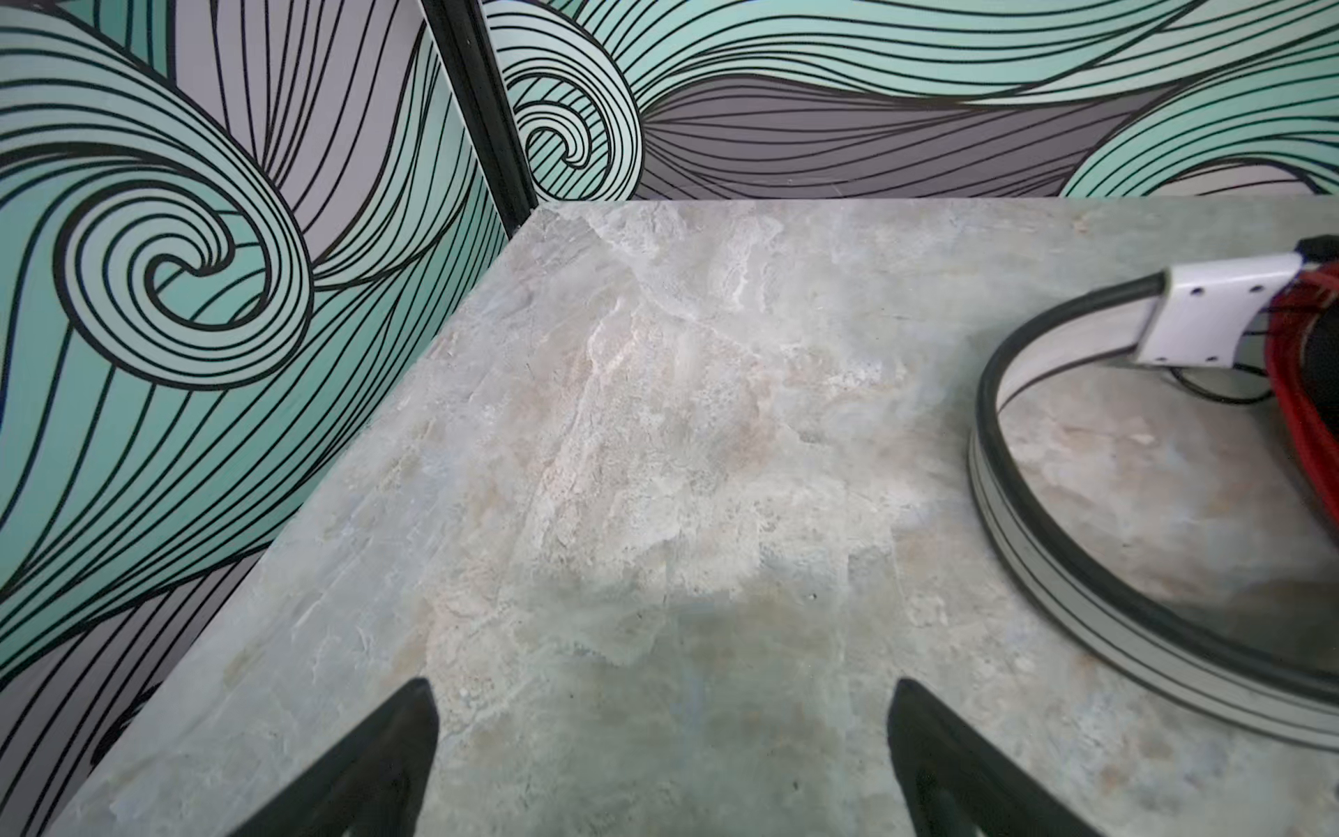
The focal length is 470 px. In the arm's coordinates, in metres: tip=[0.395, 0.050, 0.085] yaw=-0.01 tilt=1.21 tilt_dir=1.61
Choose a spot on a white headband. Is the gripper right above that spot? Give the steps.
White headband: pixel (1218, 319)
Going straight down, the gripper lands at: (688, 775)
Gap right in the picture ~ 0.224 m
Gap up in the picture ~ 0.128 m
Picture right, in the arm's axes = (cos(yaw), sin(yaw)) = (cos(-0.01), sin(-0.01)) = (1.000, -0.010)
Picture up, in the arm's axes = (-sin(yaw), cos(yaw)) = (0.010, 1.000)
Move = gap right * picture right + gap up * picture up = 0.224 * (1.000, -0.010) + 0.128 * (0.010, 1.000) = (0.225, 0.126) m
Target = tip + move = (0.395, 0.050) + (0.225, 0.126) = (0.620, 0.176) m
Distance to move = sqrt(0.225**2 + 0.126**2) = 0.258 m
Lined up (within 0.02 m)? 0.258 >= 0.02, so no
